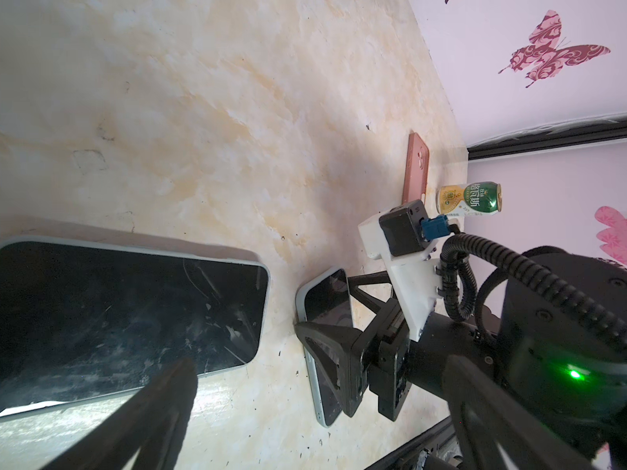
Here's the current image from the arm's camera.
[INFO] range to pixel (475, 18): 519 mm.
[INFO] farther from lens, pixel (278, 187) or pixel (365, 44): Pixel (365, 44).
[INFO] depth to pixel (418, 291): 193 mm.
